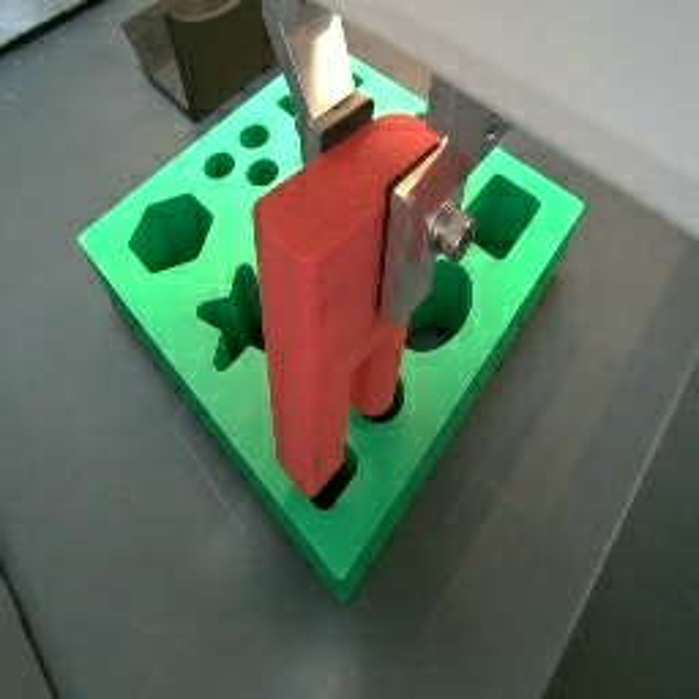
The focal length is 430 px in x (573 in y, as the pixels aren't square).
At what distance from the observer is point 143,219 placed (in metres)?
0.276

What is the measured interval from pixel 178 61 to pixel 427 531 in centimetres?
34.4

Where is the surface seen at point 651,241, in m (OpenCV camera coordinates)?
(0.234, -0.063, 0.319)

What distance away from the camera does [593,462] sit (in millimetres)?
248

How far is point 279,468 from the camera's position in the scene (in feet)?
0.658

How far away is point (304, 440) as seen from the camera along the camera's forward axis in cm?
15.2

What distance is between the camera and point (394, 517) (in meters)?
0.217

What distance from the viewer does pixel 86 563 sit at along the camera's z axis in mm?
232

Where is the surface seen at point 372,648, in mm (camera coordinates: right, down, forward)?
(16, 110, 211)

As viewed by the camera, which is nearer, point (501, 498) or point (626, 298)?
point (501, 498)

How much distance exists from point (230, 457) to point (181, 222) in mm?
131

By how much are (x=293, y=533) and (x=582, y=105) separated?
18.4cm

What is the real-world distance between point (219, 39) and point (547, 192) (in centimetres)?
29.2

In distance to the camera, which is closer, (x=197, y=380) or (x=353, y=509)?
(x=353, y=509)

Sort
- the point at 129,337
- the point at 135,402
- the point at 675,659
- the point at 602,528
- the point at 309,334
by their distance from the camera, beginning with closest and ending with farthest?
1. the point at 309,334
2. the point at 675,659
3. the point at 602,528
4. the point at 135,402
5. the point at 129,337

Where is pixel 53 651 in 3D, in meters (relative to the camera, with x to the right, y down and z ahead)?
(-0.146, 0.113, 0.214)

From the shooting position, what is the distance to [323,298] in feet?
0.378

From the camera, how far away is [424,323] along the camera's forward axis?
283 mm

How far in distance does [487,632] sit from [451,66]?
0.677ft

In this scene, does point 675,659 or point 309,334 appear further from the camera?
point 675,659

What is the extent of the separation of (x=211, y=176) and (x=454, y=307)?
0.598 ft

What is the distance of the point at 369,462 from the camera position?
20.0cm

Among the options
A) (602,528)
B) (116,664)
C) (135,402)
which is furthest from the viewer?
(135,402)
